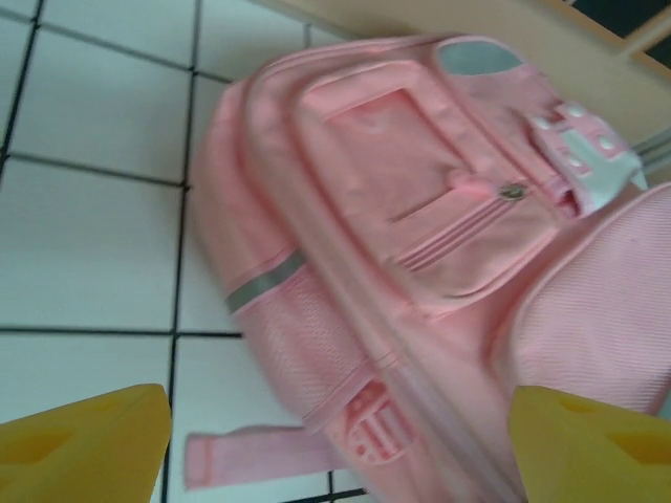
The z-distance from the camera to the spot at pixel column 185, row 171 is twenty-eight centimetres.
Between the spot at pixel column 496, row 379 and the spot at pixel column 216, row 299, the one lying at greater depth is the spot at pixel column 216, row 299.
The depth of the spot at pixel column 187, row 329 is twenty-five centimetres.
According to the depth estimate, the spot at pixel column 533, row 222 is twenty-three centimetres from the camera.
